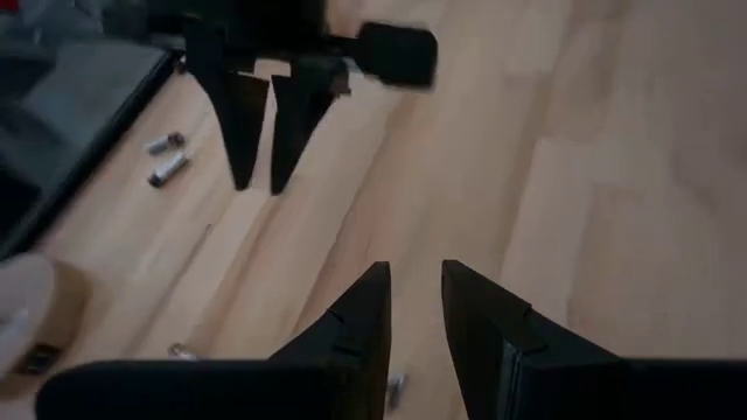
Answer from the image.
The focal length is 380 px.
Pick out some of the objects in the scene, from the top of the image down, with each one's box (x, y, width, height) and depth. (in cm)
- small metal cylinder: [145, 132, 41, 23]; 46.0 cm
- small metal cylinder: [148, 152, 41, 36]; 43.3 cm
- beige tape roll: [0, 254, 89, 144]; 35.7 cm
- small metal cylinder: [386, 373, 21, 39]; 25.2 cm

